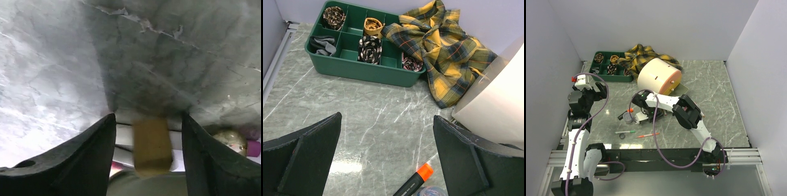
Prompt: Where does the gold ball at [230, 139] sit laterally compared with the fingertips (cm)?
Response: 5.2 to the right

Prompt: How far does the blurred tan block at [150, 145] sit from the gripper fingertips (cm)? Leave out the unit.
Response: 1.6

